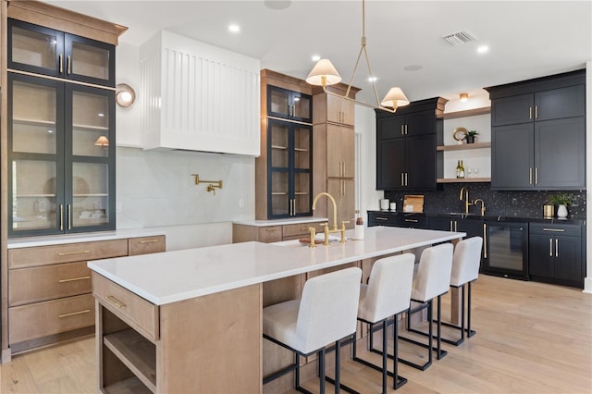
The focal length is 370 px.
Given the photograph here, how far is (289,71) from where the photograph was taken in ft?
16.0

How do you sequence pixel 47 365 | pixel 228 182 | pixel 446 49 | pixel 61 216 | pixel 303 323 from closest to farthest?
pixel 303 323 < pixel 47 365 < pixel 61 216 < pixel 446 49 < pixel 228 182

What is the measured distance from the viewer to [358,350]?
2.87 meters

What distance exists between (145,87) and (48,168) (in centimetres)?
125

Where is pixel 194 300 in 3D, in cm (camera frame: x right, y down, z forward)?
(-42, 43, 156)

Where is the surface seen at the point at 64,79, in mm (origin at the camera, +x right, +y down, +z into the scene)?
(-2054, -1045, 3297)

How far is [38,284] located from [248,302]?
7.10 feet

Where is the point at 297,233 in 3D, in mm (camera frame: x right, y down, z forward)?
(18, 482, 4906)

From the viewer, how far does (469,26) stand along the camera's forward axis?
11.5 ft

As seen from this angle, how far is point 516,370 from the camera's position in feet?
8.61

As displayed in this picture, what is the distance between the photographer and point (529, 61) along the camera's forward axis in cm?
449

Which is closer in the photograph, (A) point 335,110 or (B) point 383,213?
(A) point 335,110

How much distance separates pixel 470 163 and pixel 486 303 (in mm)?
2787

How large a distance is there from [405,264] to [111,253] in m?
2.50

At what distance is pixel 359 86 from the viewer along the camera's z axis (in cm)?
552

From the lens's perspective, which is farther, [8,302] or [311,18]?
[311,18]

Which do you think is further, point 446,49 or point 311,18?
point 446,49

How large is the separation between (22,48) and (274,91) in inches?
109

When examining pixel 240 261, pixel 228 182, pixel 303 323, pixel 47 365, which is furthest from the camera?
pixel 228 182

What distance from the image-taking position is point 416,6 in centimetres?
312

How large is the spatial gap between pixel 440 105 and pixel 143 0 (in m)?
4.93

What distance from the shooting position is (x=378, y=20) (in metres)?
3.39

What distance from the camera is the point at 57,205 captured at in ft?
10.8
